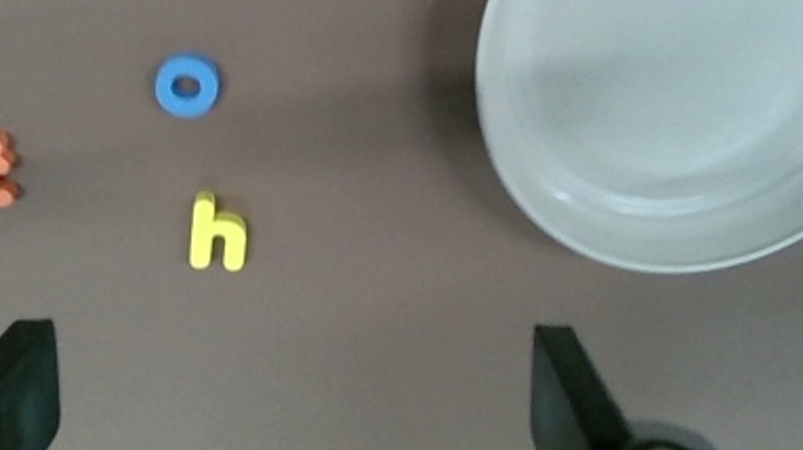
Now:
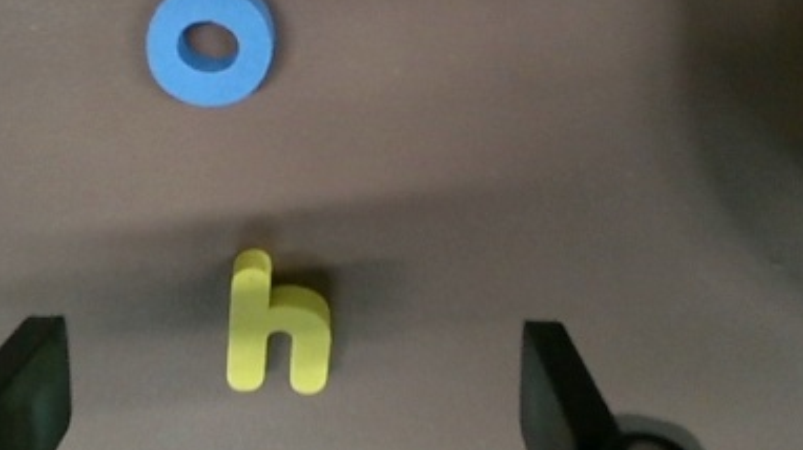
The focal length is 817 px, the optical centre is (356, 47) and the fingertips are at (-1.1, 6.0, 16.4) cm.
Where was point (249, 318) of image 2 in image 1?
[202, 228]
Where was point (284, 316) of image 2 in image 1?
[221, 226]
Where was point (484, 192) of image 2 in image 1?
[324, 158]
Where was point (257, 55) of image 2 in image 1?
[209, 93]
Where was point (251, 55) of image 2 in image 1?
[206, 93]
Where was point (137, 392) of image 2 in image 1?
[142, 267]
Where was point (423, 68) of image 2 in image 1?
[294, 98]
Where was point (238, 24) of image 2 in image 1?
[201, 78]
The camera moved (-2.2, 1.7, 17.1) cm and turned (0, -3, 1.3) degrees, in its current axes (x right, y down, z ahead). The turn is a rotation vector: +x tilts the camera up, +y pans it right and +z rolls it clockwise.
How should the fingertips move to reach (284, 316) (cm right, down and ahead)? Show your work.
Same point in image 1: (221, 226)
Lens distortion: small
With the camera's turn undone = (221, 226) rotated by (0, 3, -1.3) degrees = (269, 227)
Shift in y = 227 − 316 = -89 px
Pixels from centre = 227 − 47 = 180 px
Depth = (focal length × move down − pixels from centre × move ahead) ÷ shift = (817 × 1.7 − 180 × 17.1) ÷ (-89) = (1388.9 − 3078) ÷ (-89) = -1689.1 ÷ (-89) = 19.0 cm
Right of the camera = (x − centre x) × depth ÷ focal length = (284 − 356) × 19.0 ÷ 817 = -1.7 cm
Down from the camera = (y − centre y) × depth ÷ focal length = (316 − 47) × 19.0 ÷ 817 = 6.3 cm
Offset = (right, down, depth) − fingertips = (-1.7, 6.3, 19.0) − (-1.1, 6.0, 16.4) = (-0.6, 0.3, 2.6) cm
Between the fingers? no
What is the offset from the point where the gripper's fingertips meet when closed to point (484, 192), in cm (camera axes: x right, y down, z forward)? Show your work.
Same point in image 1: (324, 158)
Lens distortion: small
With the camera's turn undone = (324, 158) rotated by (0, 3, -1.3) degrees = (369, 158)
Shift in x = 369 − 484 = -115 px
Pixels from centre = 369 − 356 = 13 px
Depth = (focal length × move right − pixels from centre × move ahead) ÷ shift = (817 × (-2.2) − 13 × 17.1) ÷ (-115) = (-1797.4 − 222.3) ÷ (-115) = -2019.7 ÷ (-115) = 17.6 cm
Right of the camera = (x − centre x) × depth ÷ focal length = (484 − 356) × 17.6 ÷ 817 = 2.8 cm
Down from the camera = (y − centre y) × depth ÷ focal length = (192 − 47) × 17.6 ÷ 817 = 3.1 cm
Offset = (right, down, depth) − fingertips = (2.8, 3.1, 17.6) − (-1.1, 6.0, 16.4) = (3.9, -2.9, 1.2) cm
Between the fingers? no
